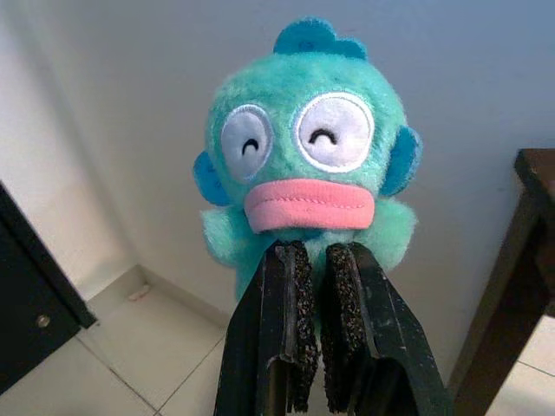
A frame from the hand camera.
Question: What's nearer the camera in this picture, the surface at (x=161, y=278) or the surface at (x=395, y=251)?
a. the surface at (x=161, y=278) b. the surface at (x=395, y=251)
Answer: b.

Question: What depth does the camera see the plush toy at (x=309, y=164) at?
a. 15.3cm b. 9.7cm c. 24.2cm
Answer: b.

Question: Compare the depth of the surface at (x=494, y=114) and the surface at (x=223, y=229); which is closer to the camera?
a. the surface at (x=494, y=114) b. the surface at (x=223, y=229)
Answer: b.

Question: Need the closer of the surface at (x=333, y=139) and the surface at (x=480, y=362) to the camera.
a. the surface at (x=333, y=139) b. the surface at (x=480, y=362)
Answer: a.

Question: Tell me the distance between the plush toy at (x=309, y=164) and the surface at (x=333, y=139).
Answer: 1.1cm

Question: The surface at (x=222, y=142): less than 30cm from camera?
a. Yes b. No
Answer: a.

